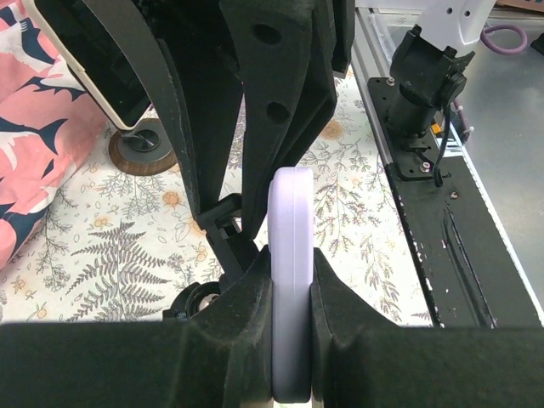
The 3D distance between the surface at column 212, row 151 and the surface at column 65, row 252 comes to 32.2 centimeters.
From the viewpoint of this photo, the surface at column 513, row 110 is 57.3 centimeters away.
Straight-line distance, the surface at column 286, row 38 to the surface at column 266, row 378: 8.5 centimeters.
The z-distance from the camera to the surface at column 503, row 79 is 61.7 centimeters.
